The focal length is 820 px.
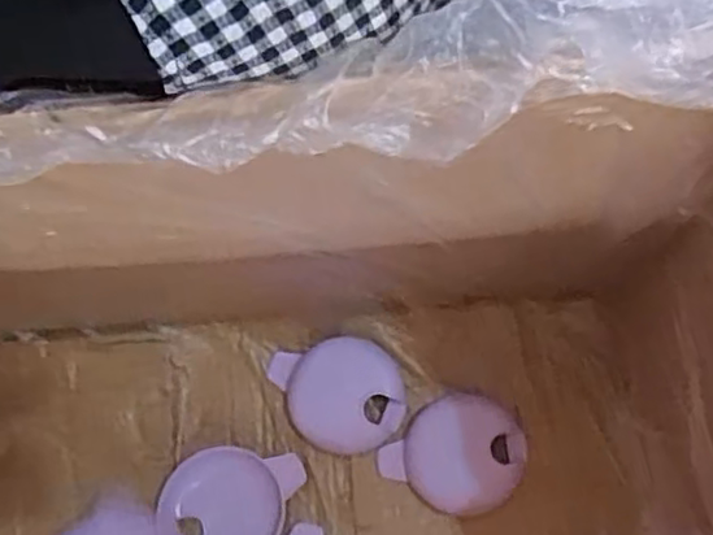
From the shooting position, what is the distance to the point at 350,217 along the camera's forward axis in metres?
0.442

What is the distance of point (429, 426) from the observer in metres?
0.604

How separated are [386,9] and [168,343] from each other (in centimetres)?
40.0

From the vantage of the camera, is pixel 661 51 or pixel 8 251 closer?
pixel 661 51

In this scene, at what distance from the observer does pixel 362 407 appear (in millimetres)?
613

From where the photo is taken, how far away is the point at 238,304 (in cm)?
62.8

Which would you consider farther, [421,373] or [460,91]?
[421,373]

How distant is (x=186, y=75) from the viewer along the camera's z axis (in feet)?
0.934

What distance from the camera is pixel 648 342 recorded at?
0.560 meters

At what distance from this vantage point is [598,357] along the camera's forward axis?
614 mm

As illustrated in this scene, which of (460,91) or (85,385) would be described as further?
(85,385)

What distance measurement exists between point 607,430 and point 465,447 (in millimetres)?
108

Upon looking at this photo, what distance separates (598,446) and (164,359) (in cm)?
33.3

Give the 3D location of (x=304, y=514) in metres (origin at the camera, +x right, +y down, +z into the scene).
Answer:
(-0.038, 0.183, 0.610)

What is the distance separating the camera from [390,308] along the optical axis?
62.3 centimetres

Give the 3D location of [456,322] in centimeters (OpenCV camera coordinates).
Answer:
(7.6, 4.2, 62.0)

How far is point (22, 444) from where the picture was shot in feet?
2.060

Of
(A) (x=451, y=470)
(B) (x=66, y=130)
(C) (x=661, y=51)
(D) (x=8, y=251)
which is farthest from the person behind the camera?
(A) (x=451, y=470)

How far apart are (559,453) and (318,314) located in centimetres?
20.7

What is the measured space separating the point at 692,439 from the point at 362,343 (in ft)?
0.792

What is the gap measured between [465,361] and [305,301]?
0.128 meters

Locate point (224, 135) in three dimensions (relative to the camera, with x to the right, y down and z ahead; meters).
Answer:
(-0.048, -0.047, 0.297)

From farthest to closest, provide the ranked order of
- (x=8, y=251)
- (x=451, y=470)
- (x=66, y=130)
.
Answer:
(x=451, y=470)
(x=8, y=251)
(x=66, y=130)
